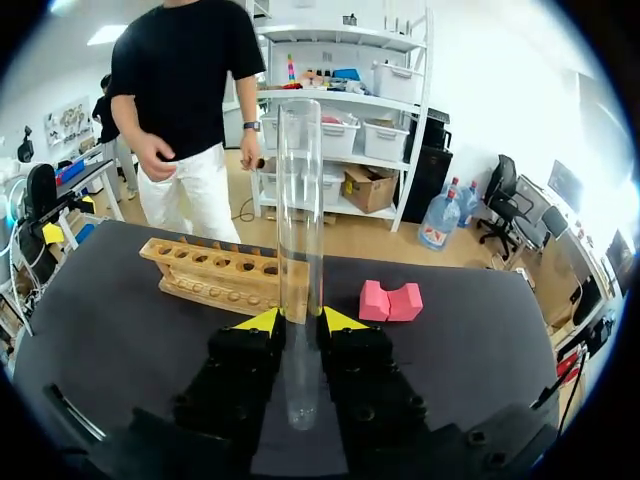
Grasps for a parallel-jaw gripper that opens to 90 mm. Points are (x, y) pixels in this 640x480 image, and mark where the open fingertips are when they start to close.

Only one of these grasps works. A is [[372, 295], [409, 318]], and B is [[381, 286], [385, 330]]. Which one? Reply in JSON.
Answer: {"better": "B", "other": "too_narrow"}

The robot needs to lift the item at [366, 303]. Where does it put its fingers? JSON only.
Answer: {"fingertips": [[385, 290], [388, 326]]}

